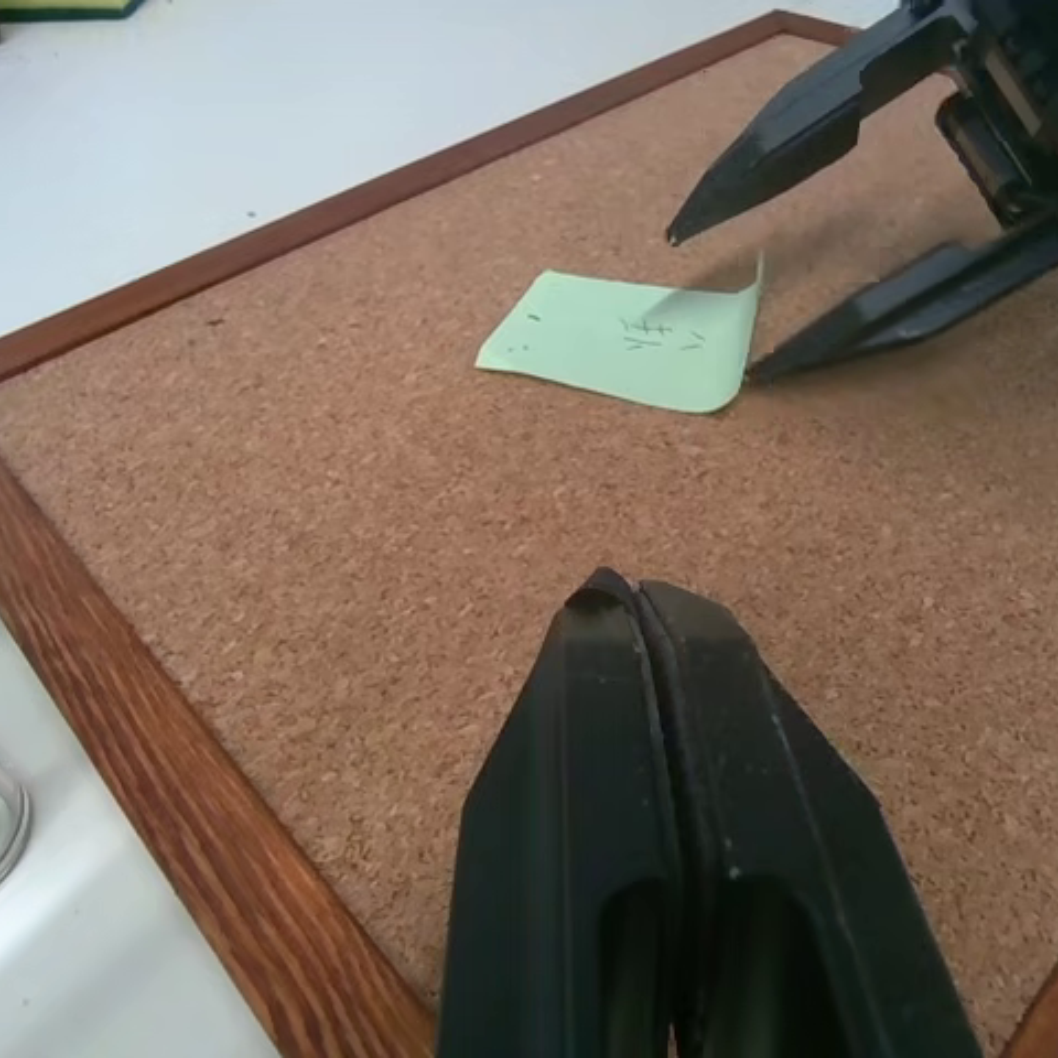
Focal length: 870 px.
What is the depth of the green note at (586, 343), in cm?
22.8
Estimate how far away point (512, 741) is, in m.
0.07
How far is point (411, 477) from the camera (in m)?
0.20
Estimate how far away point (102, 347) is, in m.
0.24
